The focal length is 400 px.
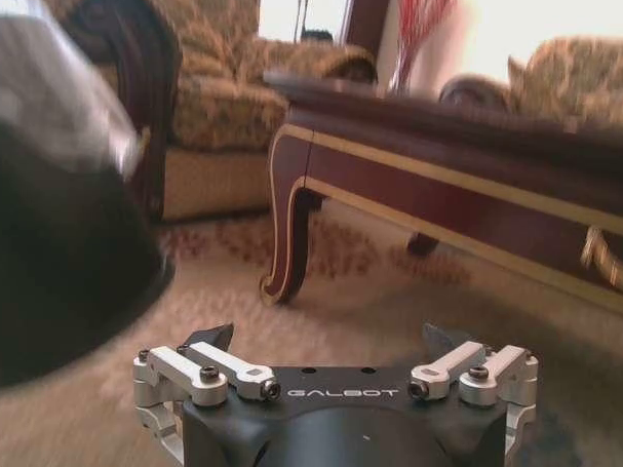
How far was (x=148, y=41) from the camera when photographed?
96.5 cm

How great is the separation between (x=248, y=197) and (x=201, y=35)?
704 millimetres

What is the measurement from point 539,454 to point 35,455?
74.7 cm

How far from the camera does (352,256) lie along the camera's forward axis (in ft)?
4.343

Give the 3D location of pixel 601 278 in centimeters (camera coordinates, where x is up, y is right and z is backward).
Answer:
(-5.6, 35.6, -49.0)

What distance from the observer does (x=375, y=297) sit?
107.9cm

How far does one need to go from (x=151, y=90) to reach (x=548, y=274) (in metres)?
0.974

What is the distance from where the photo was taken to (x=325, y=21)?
108.61 inches

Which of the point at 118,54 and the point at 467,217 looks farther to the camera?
the point at 118,54

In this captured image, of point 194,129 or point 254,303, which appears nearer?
point 254,303

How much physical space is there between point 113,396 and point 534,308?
113.1cm

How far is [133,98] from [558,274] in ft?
3.269

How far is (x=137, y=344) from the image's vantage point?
732 millimetres

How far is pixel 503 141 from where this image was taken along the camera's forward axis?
0.532 meters

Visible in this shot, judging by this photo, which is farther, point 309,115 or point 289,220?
point 289,220

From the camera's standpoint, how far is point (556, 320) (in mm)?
1141

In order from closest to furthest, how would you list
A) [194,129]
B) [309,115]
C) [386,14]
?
[309,115] < [194,129] < [386,14]

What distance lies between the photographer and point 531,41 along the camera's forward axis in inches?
88.23

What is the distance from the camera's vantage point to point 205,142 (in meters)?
1.168

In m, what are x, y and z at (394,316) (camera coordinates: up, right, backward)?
(-0.207, 0.206, -0.995)

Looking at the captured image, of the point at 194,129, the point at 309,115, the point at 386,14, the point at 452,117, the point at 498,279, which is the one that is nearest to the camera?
the point at 452,117

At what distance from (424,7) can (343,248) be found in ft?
6.315

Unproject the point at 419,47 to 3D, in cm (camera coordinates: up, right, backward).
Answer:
(118.1, 68.4, -256.1)
